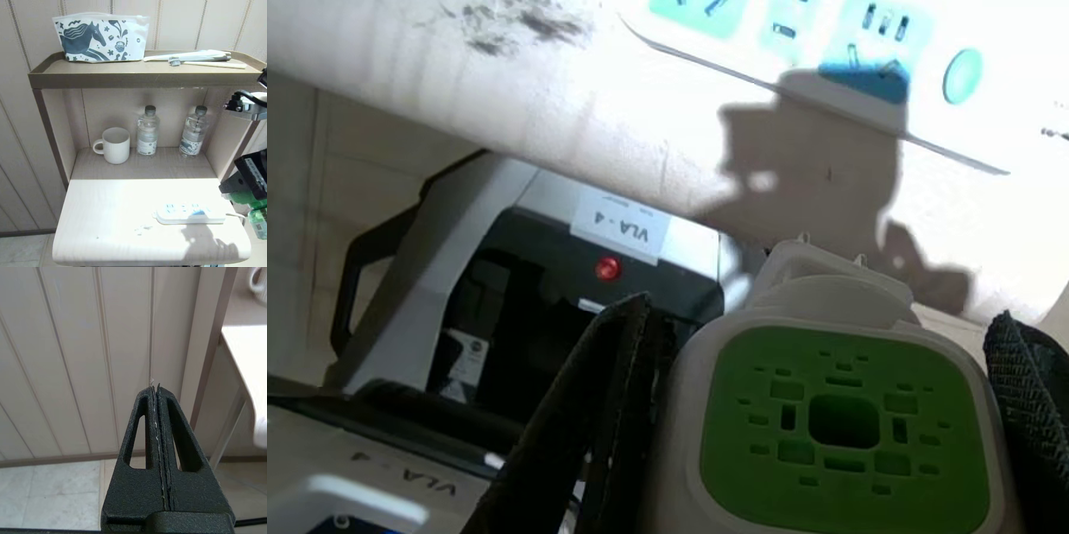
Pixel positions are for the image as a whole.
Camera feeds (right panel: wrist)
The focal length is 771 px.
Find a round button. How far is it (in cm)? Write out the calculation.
Pixel: (965, 74)
Edge pixels: (950, 102), (975, 49)
Size in the image = √((975 − 950)² + (102 − 49)²) = 59 px
Physical size ≈ 2.2 cm
Depth = focal length × physical size ÷ size in the image = 771 × 2.2 ÷ 59 = 28.7 cm
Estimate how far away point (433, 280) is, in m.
0.87
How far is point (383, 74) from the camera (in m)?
0.33
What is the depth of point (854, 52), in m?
0.30
